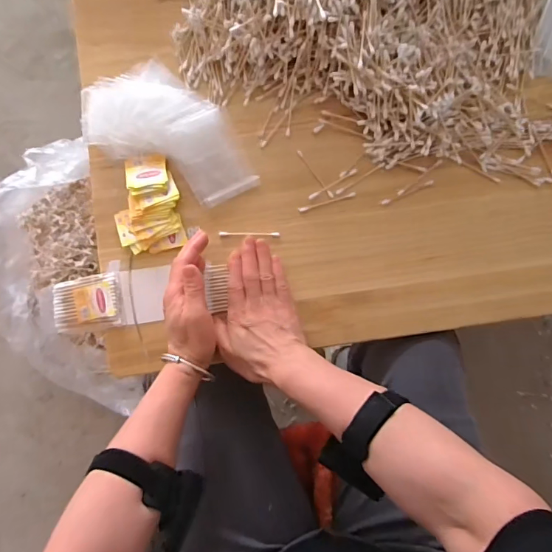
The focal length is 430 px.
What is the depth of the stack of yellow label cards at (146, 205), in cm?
48.6
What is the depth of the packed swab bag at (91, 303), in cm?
47.9
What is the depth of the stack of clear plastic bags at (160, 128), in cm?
49.0
